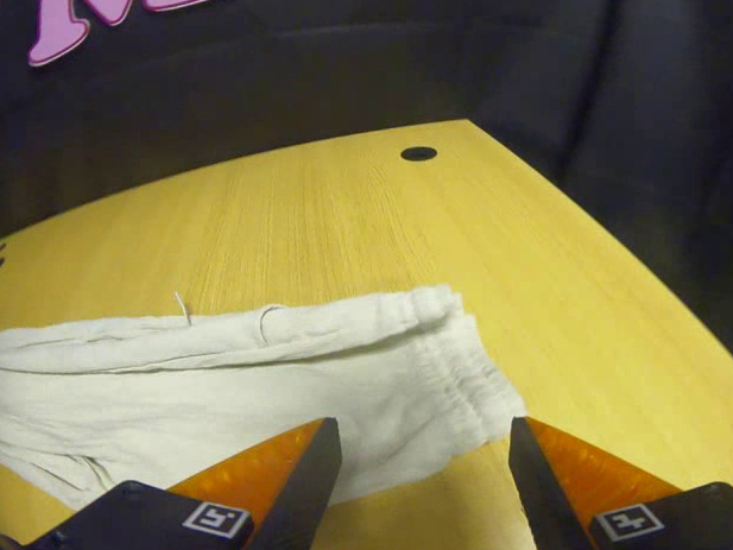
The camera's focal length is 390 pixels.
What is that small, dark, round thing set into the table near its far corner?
a cable hole cover, by the look of it
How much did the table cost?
can't tell from the photo
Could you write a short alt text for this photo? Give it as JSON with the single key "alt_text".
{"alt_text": "A pale cloth garment with a gathered end lies on a yellow wood-grain table, seen between two black and orange gripper fingers."}
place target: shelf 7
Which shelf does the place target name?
shelf 7
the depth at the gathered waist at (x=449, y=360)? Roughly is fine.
Approximately 25 centimeters
